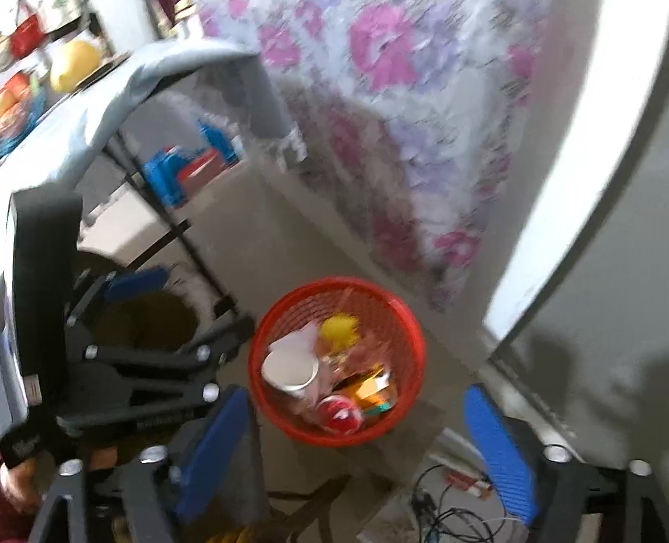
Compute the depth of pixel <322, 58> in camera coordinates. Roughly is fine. ~15 inches
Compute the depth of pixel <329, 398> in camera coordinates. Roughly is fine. ~14 inches
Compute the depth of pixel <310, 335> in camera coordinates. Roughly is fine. ~17 inches
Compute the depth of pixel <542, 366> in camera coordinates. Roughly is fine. ~20 inches
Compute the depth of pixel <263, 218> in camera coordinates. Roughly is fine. ~46 inches
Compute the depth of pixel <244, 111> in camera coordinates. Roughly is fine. ~12 inches
